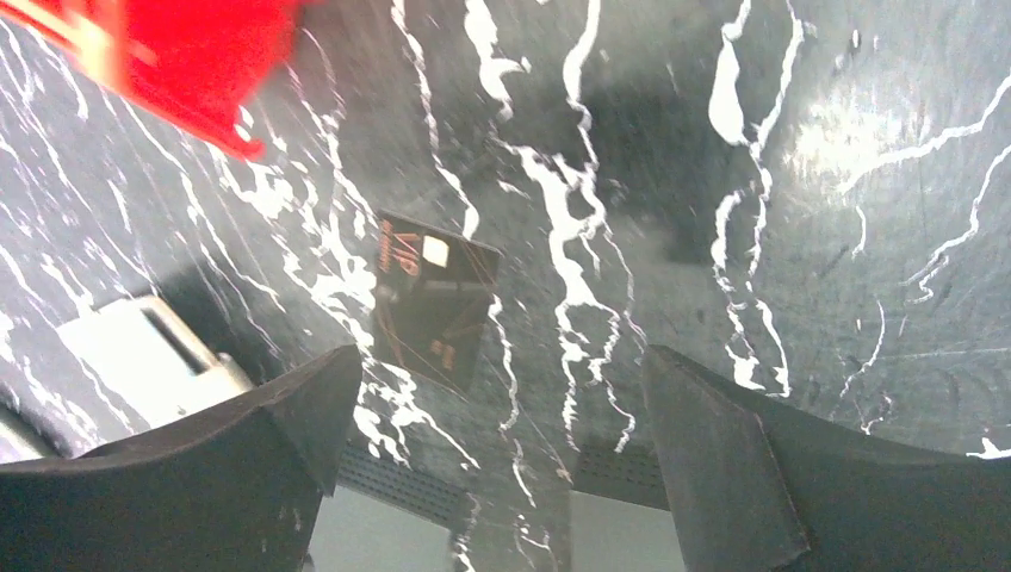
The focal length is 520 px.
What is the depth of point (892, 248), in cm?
15.1
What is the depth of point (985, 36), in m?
0.12
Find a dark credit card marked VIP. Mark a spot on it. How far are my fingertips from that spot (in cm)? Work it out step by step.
Where the fingertips would meet: pixel (499, 357), depth ≈ 14.9 cm
Dark credit card marked VIP: pixel (433, 292), depth ≈ 21.9 cm
Forward = object depth − fingertip depth = 21.9 − 14.9 = 7.0 cm
Right of the fingertips ≈ -2.9 cm
Down from the fingertips ≈ -1.8 cm
Total distance = √(forward² + right² + down²) = √(7.0² + (-2.9)² + (-1.8)²) = 7.8 cm
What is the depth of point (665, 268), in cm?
17.9
